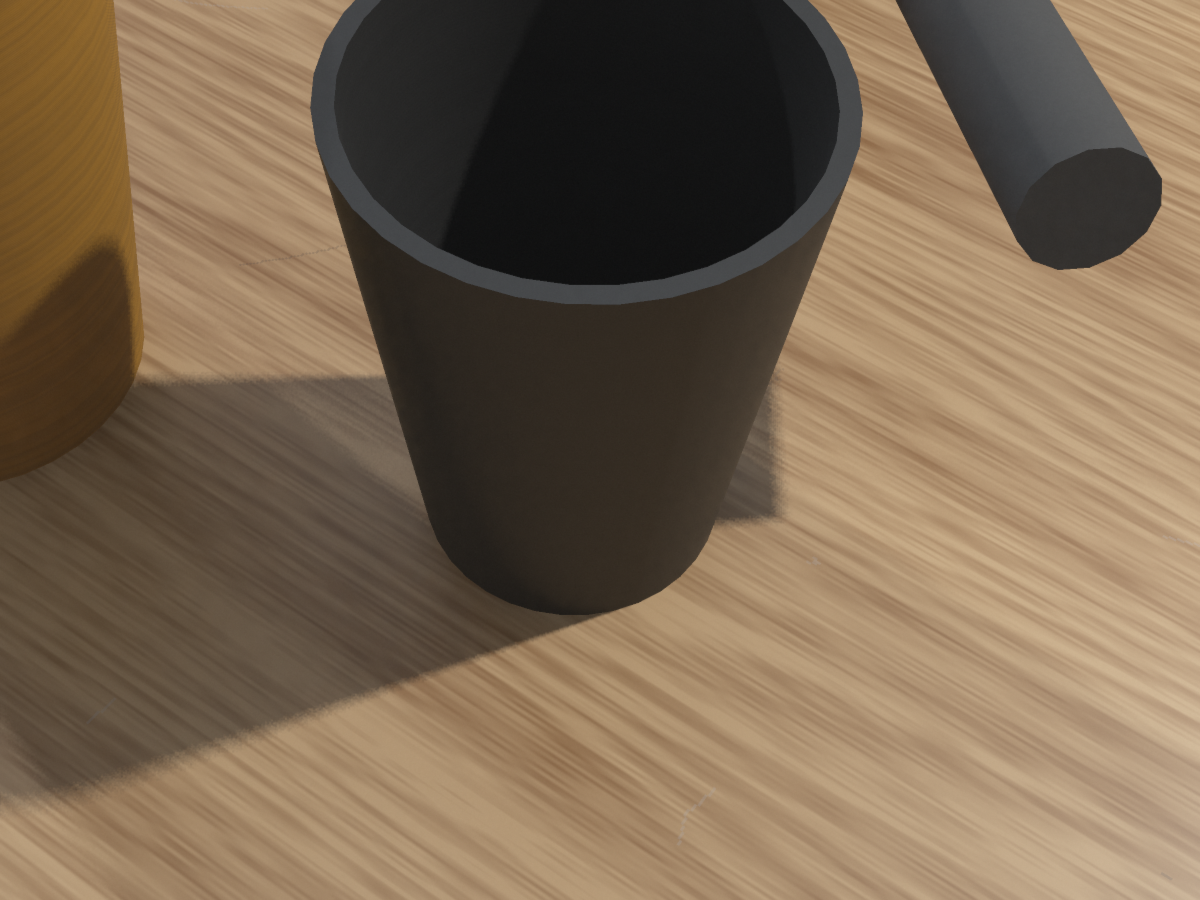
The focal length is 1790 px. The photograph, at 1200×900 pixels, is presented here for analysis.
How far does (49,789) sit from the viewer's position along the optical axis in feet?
0.89

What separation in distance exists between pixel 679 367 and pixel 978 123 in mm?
75

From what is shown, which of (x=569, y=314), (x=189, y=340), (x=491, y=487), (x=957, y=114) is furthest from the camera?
(x=189, y=340)

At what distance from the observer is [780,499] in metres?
0.31

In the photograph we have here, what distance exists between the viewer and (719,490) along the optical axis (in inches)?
10.93

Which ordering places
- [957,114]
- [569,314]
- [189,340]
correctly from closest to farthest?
[569,314] → [957,114] → [189,340]

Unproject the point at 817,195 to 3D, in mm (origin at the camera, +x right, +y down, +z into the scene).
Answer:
(27, -32, 223)

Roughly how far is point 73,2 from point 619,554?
111mm

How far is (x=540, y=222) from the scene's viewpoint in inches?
11.38

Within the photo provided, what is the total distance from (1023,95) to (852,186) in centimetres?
8.7

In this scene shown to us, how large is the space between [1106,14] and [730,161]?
15.3 centimetres

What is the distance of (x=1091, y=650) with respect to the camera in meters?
0.29

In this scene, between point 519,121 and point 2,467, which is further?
point 2,467

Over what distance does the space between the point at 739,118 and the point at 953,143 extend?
10.9cm

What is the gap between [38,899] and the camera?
26.1 centimetres

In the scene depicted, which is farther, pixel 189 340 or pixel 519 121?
pixel 189 340

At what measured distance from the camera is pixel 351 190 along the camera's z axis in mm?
221

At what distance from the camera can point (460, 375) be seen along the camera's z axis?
234 mm

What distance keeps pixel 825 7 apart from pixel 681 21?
0.430ft

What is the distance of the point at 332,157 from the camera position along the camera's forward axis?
224mm

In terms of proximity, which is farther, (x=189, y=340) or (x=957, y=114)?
(x=189, y=340)

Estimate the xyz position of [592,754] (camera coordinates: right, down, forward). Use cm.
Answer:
(-0.1, 4.7, 27.8)

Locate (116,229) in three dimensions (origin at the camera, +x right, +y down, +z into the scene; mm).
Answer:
(-77, -35, 283)
